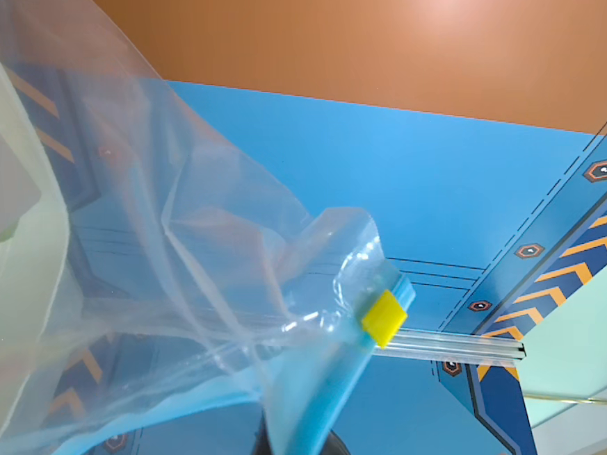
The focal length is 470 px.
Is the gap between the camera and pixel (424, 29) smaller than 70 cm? yes
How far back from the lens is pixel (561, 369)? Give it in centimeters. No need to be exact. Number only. 143
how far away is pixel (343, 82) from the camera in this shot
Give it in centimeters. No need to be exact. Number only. 54
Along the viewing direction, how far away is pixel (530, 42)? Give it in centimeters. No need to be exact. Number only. 49
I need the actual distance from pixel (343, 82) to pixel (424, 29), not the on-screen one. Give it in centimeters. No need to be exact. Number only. 11
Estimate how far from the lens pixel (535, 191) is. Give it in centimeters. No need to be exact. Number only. 68
